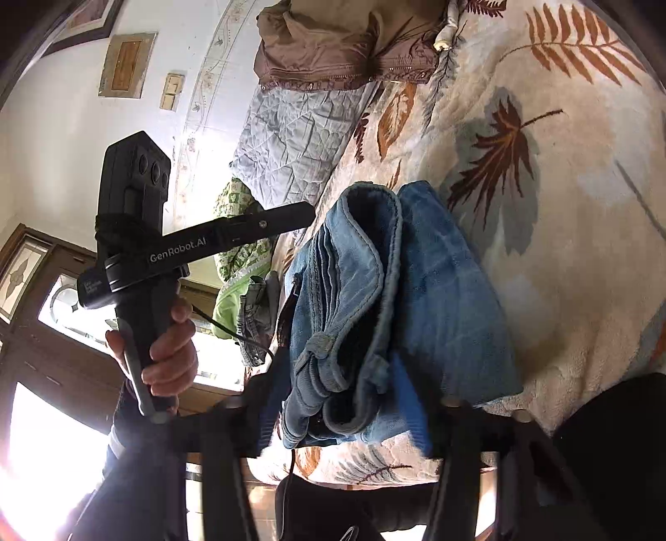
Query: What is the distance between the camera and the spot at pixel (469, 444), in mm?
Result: 56 mm, roughly.
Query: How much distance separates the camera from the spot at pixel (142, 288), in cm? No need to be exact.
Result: 14 cm, roughly.
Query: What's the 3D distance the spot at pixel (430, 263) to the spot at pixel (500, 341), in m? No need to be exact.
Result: My estimate is 0.07 m.
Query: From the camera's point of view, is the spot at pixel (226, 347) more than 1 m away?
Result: yes
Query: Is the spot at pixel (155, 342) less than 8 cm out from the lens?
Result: no
